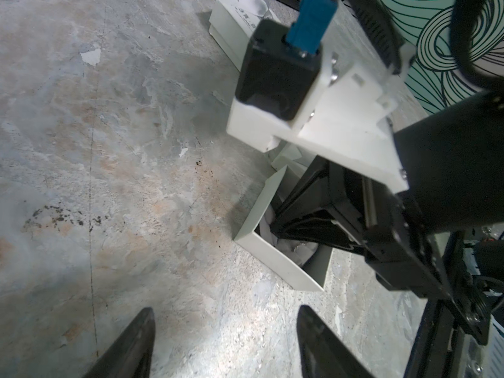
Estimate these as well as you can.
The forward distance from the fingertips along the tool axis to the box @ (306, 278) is 59 millimeters.
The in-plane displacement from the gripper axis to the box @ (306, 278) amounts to 64 millimeters to the right and 45 millimeters down.
